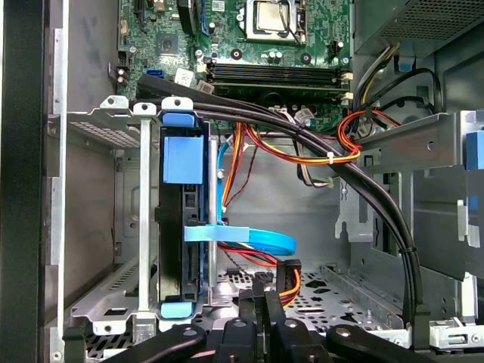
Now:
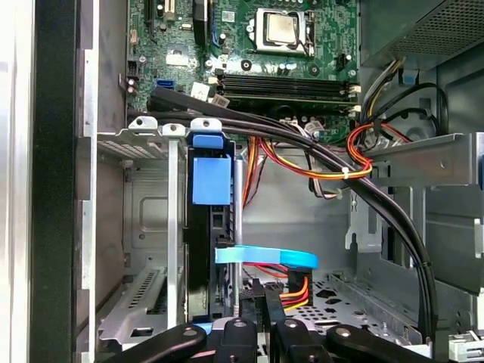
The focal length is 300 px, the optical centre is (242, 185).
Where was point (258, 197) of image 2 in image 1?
[249, 187]
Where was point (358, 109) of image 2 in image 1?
[351, 96]
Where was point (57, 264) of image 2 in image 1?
[24, 238]
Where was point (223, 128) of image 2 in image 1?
[205, 113]
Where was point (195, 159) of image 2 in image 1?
[166, 138]
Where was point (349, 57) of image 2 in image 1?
[341, 45]
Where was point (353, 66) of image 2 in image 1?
[346, 54]
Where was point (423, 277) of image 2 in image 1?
[407, 263]
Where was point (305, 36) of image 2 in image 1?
[296, 24]
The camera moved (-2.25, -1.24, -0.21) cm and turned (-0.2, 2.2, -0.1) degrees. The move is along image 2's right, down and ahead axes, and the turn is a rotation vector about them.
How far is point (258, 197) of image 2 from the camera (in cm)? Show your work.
In image 1: (249, 187)
Lens distortion: small
Corrected for the turn = (249, 187) rotated by (0.2, -2.2, 0.1) degrees = (237, 186)
Shift in x = 237 − 258 = -21 px
Pixels from centre = 237 − 242 = -5 px
Depth = (focal length × move right − pixels from centre × move ahead) / shift = (300 × (-2.25) − (-5) × (-0.21)) / (-21) = (-675 − 1.05) / (-21) = -676.05 / (-21) = 32.2 cm
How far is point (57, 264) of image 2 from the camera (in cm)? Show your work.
In image 1: (24, 238)
Lens distortion: small
Corrected for the turn = (24, 238) rotated by (0.2, -2.2, 0.1) degrees = (6, 238)
Shift in x = 6 − 57 = -51 px
Pixels from centre = 6 − 242 = -236 px
Depth = (focal length × move right − pixels from centre × move ahead) / shift = (300 × (-2.25) − (-236) × (-0.21)) / (-51) = (-675 − 49.56) / (-51) = -724.56 / (-51) = 14.2 cm
